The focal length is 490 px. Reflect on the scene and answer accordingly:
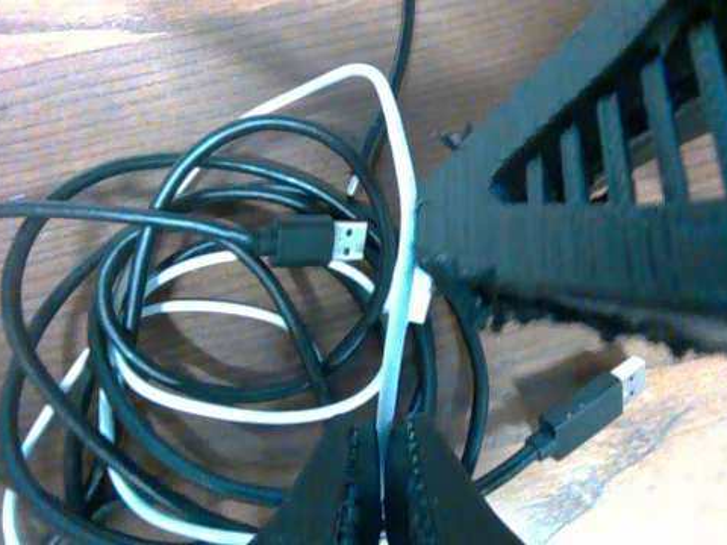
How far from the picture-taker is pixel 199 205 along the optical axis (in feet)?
0.531

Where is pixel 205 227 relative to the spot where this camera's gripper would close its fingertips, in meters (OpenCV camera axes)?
(-0.046, -0.046, 0.043)

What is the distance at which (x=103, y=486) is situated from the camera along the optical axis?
14.4 centimetres

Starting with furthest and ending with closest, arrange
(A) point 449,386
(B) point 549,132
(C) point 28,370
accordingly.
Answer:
(A) point 449,386 > (C) point 28,370 > (B) point 549,132

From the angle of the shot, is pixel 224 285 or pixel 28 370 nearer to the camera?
pixel 28 370

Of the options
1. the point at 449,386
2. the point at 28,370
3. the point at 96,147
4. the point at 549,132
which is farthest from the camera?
the point at 96,147

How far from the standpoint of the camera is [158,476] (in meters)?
0.147

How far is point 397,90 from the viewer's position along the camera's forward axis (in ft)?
0.587

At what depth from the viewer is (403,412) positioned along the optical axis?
150 millimetres

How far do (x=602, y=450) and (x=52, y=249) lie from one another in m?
0.187

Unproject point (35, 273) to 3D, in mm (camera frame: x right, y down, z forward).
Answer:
(-106, 0, 162)

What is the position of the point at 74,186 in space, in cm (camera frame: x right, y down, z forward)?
(-9.3, -2.8, 16.1)

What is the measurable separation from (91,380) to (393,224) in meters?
0.102

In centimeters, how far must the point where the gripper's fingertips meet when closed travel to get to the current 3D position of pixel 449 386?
6.2

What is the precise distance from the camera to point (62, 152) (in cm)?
17.3

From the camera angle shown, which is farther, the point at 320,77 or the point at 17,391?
the point at 320,77

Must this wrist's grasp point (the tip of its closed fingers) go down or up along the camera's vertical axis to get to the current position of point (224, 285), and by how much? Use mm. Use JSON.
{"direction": "up", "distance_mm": 30}

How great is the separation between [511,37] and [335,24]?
67mm

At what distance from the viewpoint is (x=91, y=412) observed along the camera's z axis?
0.150 meters

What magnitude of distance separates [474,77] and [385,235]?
0.077 meters

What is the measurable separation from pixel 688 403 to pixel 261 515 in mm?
136

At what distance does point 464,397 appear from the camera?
0.151 metres

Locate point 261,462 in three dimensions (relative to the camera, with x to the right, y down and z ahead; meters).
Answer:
(-0.030, 0.057, 0.148)

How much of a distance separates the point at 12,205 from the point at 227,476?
0.101m

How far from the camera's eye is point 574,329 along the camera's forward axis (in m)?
0.157

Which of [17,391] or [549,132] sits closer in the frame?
[549,132]

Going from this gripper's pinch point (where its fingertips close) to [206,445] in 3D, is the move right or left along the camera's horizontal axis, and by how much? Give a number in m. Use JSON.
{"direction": "left", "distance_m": 0.050}
